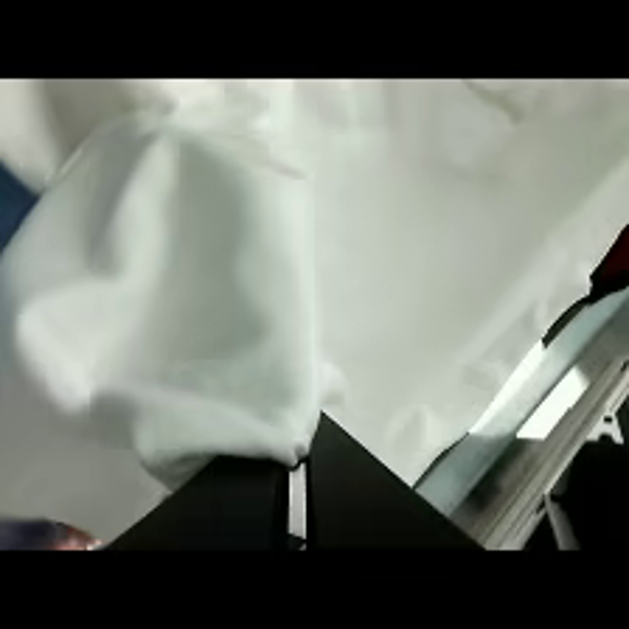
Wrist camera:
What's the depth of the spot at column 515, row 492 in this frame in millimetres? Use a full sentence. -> From the lens, the spot at column 515, row 492 is about 610 millimetres away.
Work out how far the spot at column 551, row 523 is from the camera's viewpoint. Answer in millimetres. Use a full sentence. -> The estimated depth of the spot at column 551, row 523 from the camera is 630 millimetres.
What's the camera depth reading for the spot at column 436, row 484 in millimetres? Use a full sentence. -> The scene depth at the spot at column 436, row 484 is 540 millimetres.
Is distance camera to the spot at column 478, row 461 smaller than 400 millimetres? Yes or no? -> no
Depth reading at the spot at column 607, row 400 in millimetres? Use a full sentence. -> The spot at column 607, row 400 is at a depth of 699 millimetres.
